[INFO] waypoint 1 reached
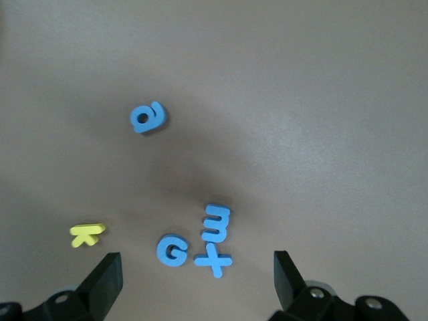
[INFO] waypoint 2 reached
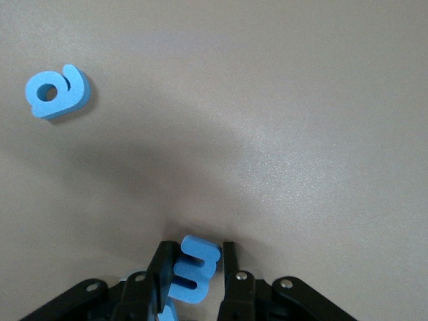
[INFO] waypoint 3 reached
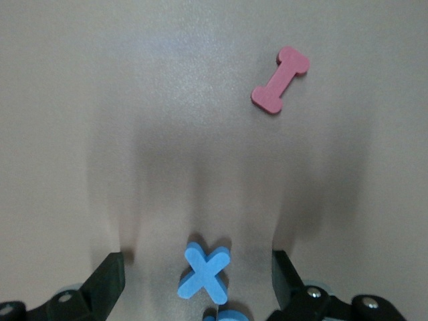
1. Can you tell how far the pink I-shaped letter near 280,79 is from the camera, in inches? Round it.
~5 inches
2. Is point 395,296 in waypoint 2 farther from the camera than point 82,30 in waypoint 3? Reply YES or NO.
YES
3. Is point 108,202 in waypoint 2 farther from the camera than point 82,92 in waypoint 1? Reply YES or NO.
NO
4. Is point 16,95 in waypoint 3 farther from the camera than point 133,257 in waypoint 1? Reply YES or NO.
NO
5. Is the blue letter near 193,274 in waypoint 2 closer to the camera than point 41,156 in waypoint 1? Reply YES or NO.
YES
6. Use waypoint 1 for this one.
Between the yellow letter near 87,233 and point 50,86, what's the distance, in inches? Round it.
~6 inches
